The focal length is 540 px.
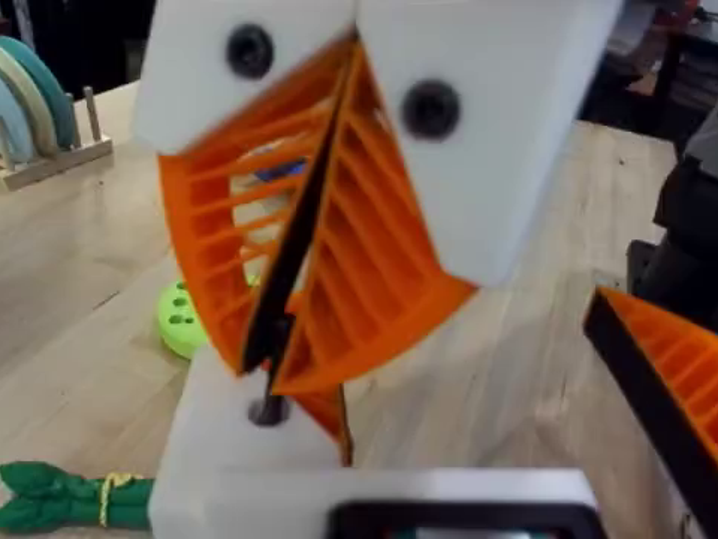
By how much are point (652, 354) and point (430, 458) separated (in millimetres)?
192

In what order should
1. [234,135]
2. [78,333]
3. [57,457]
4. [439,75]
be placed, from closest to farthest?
[439,75] → [234,135] → [57,457] → [78,333]

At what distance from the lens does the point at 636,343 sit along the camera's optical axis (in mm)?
176

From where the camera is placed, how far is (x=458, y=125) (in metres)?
0.116

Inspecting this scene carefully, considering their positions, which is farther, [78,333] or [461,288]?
[78,333]

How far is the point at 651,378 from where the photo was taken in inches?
6.59

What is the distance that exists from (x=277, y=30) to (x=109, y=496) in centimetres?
24.7

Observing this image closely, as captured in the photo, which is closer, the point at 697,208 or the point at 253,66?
the point at 253,66

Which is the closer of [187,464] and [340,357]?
[187,464]

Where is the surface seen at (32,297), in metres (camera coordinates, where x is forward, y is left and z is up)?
(0.404, 0.248, -0.021)

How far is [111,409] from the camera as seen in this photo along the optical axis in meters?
0.332

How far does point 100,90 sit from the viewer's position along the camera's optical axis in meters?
2.396

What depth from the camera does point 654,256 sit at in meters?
0.464

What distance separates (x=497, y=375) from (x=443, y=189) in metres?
0.309

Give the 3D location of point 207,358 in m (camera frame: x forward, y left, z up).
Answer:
(0.144, 0.041, -0.024)

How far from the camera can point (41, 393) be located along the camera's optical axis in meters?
0.335

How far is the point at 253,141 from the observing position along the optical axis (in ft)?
0.463

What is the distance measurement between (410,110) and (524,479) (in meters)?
0.079

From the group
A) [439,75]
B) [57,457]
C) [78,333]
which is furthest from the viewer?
[78,333]

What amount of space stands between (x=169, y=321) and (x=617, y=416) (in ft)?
1.046

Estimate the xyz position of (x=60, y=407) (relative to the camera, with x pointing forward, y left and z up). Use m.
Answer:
(0.328, 0.184, -0.085)

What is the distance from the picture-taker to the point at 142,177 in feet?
1.881

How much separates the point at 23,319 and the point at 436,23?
385mm
